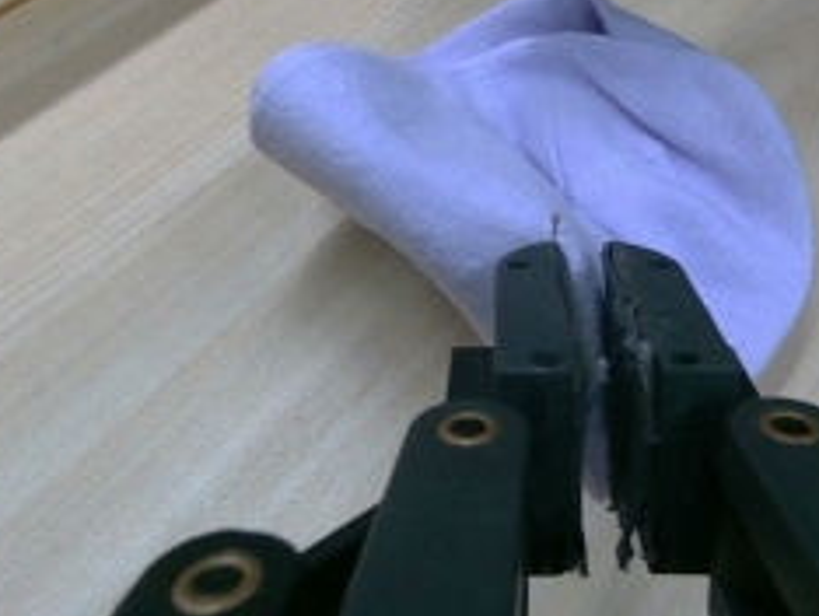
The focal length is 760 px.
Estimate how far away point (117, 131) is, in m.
0.163
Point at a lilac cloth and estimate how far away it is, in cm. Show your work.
Position in the image: (565, 131)
Opposite edges: (252, 125), (808, 199)
Size in pixels = sqrt((808 - 252)^2 + (199 - 125)^2) = 561 px
Physical size ≈ 9.7 cm
Depth = focal length * physical size / size in pixels = 760 * 9.7 / 561 = 13.1 cm
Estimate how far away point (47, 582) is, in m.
0.118
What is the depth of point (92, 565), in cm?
12.0
